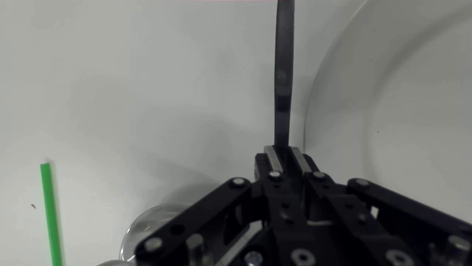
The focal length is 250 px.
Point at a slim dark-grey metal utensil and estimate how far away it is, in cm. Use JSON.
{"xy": [284, 62], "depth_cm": 15.8}
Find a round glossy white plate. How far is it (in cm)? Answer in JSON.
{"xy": [343, 92], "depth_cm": 17.8}
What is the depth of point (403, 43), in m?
0.17
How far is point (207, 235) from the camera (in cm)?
9.3
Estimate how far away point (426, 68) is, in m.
0.17
